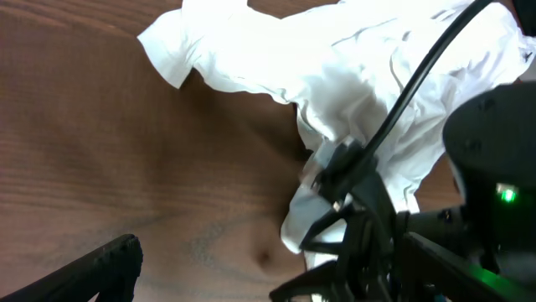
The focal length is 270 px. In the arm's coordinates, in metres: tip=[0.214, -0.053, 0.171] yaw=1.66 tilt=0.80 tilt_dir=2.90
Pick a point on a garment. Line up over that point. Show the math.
Garment: pixel (352, 76)
Going straight down, the gripper lands at: (208, 237)
Gap right in the picture ≈ 0.165 m
Gap up in the picture ≈ 0.196 m
Picture right, in the arm's axes = (cos(yaw), sin(yaw)) = (cos(1.66), sin(1.66)) = (-0.089, 0.996)
Picture up, in the arm's axes = (-sin(yaw), cos(yaw)) = (-0.996, -0.089)
Move = gap right * picture right + gap up * picture up = 0.165 * (-0.089, 0.996) + 0.196 * (-0.996, -0.089) = (-0.210, 0.147) m
New position = tip + move = (0.214, -0.053) + (-0.210, 0.147) = (0.004, 0.094) m
Length of the move = sqrt((-0.210)^2 + 0.147^2) = 0.256 m
Lined up before the move (within 0.02 m)? 0.256 >= 0.02, so no
